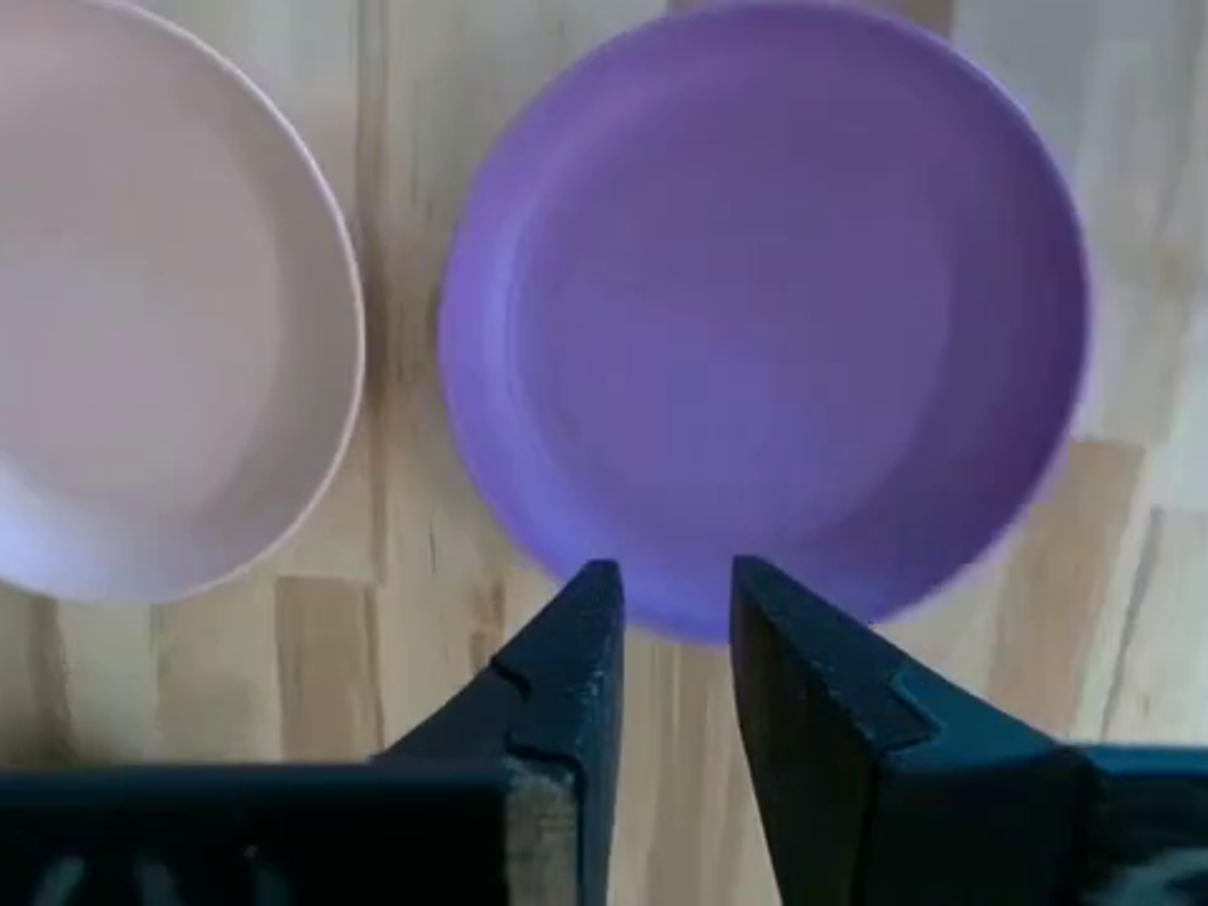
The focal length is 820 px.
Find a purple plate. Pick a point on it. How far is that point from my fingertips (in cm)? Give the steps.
Where the fingertips would meet: at (679, 594), depth ≈ 10.9 cm
Purple plate: at (768, 303), depth ≈ 26.6 cm
Forward = object depth − fingertip depth = 26.6 − 10.9 = 15.7 cm
Right of the fingertips ≈ 4.5 cm
Down from the fingertips ≈ -6.8 cm
Total distance = √(forward² + right² + down²) = √(15.7² + 4.5² + (-6.8)²) = 17.7 cm
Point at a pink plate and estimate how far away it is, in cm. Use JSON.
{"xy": [74, 303], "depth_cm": 28.4}
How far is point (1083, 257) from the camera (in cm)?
23.4
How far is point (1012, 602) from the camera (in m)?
0.287
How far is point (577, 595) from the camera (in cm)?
9.2
